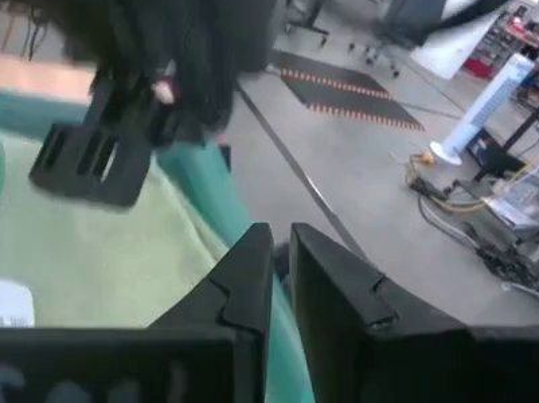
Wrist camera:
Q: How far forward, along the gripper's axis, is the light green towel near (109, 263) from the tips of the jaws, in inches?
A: 6.9 in
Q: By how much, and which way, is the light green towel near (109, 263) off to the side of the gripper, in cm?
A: 10.6 cm to the left
